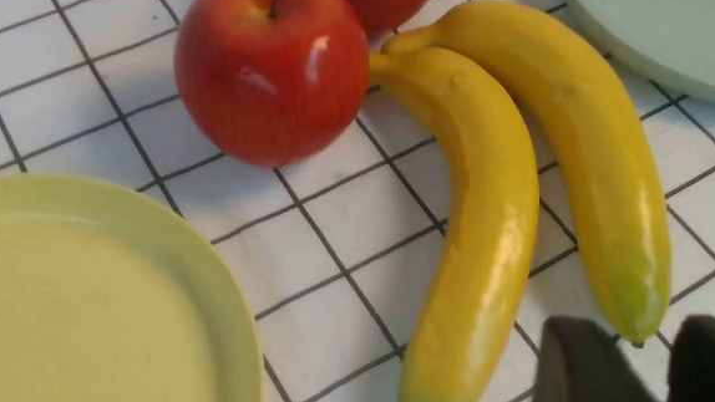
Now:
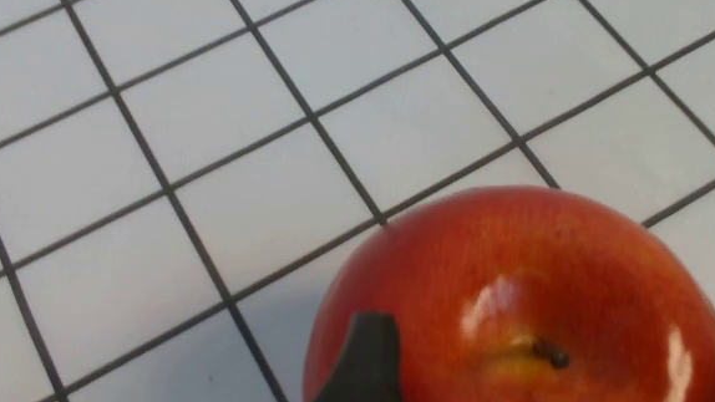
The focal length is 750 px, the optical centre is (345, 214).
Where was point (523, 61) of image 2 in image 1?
out of view
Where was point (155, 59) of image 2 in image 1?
out of view
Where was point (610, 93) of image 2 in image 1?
out of view
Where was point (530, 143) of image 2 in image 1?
out of view
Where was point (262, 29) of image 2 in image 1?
out of view
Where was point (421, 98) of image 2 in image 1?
out of view
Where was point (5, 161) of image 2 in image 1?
out of view
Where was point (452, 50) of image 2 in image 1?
out of view
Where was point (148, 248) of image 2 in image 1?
out of view
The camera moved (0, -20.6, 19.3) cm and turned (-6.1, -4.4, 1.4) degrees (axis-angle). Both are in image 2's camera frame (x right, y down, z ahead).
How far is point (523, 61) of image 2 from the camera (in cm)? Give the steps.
Same point in image 1: out of view, so can't triangulate
Depth by eye ≈ 22.1 cm
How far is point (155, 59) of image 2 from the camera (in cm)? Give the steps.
Same point in image 1: out of view, so can't triangulate
Depth by eye ≈ 22.9 cm
